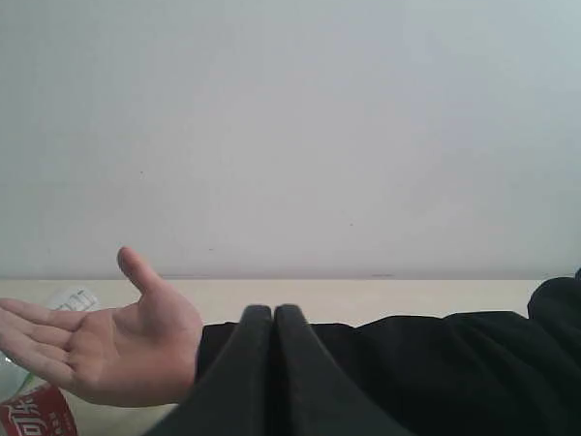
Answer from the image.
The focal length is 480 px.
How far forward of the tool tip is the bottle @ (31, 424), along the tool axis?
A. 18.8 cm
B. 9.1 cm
A. 18.8 cm
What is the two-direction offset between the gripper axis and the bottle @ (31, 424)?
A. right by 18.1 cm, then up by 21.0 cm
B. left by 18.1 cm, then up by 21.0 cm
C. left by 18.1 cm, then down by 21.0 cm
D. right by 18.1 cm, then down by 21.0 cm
C. left by 18.1 cm, then down by 21.0 cm
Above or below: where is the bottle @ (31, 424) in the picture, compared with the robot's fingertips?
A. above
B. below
B. below
